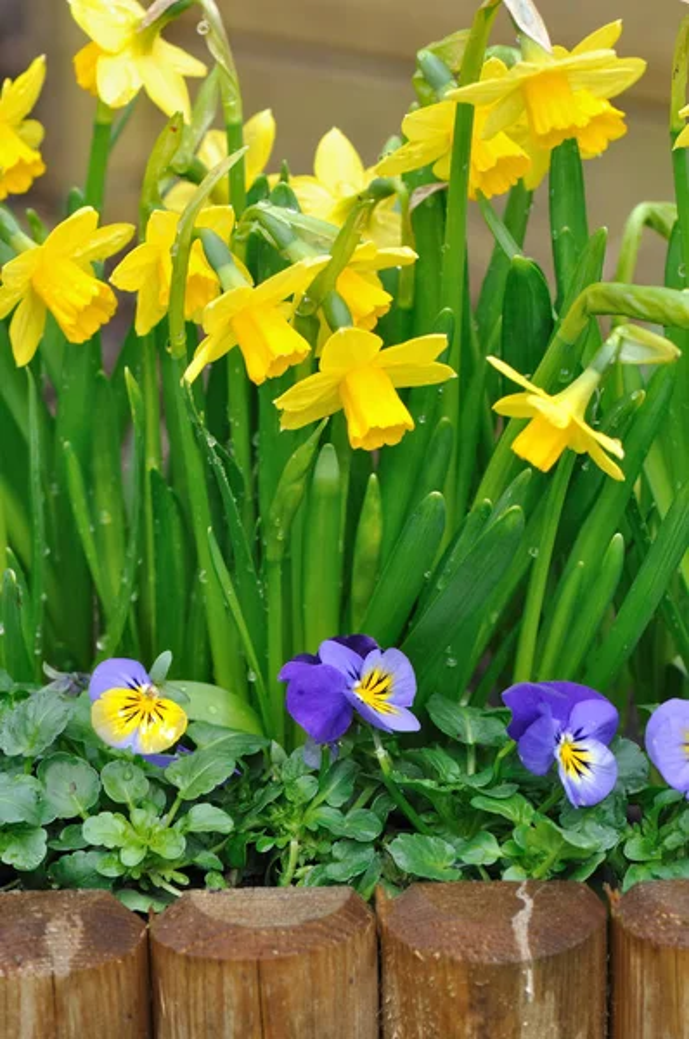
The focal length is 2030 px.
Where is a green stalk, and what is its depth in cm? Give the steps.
Position in the image: (148, 490)
Endpoints: (151, 335), (151, 653)
Size in pixels = 653 − 335 = 318 px
Real size ≈ 11.3 cm
Depth = focal length × real size ÷ size in pixels = 2030 × 11.3 ÷ 318 = 72.1 cm
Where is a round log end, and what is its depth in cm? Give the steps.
Position in the image: (260, 922)
Endpoints: (151, 930), (371, 915)
Size in pixels = √((371 − 151)² + (930 − 915)²) = 221 px
Real size ≈ 6.7 cm
Depth = focal length × real size ÷ size in pixels = 2030 × 6.7 ÷ 221 = 61.5 cm
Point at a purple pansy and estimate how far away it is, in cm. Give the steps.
Position in the image: (350, 688)
Endpoints: (288, 688), (414, 688)
Size in pixels = 414 − 288 = 126 px
Real size ≈ 4.0 cm
Depth = focal length × real size ÷ size in pixels = 2030 × 4.0 ÷ 126 = 64.4 cm
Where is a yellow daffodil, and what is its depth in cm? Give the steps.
Position in the image: (560, 92)
Endpoints: (450, 99), (643, 73)
Size in pixels = √((643 − 450)² + (99 − 73)²) = 195 px
Real size ≈ 6.0 cm
Depth = focal length × real size ÷ size in pixels = 2030 × 6.0 ÷ 195 = 62.5 cm
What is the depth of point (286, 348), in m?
0.631
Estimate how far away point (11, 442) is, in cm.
76.2
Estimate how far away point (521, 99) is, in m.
0.631
